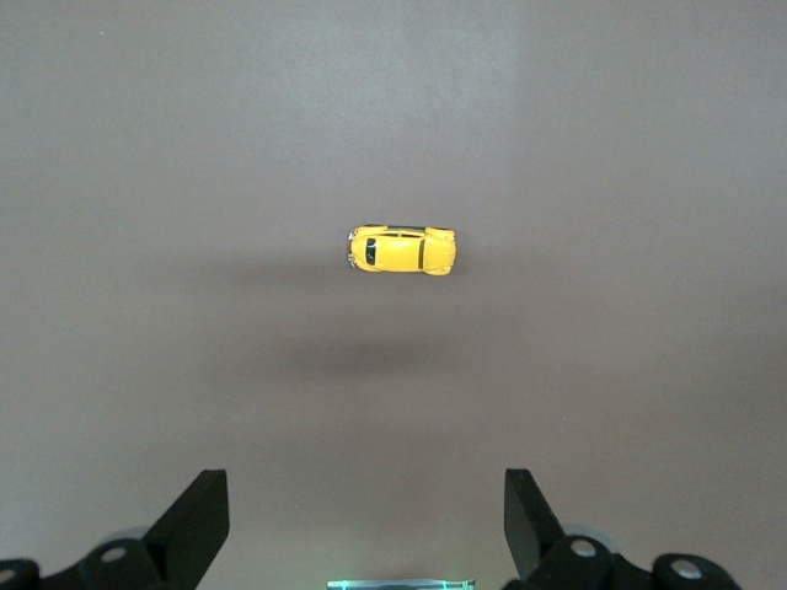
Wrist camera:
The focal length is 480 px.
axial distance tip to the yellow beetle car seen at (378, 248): 0.308 m
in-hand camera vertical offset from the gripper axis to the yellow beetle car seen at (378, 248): Up: 0.086 m
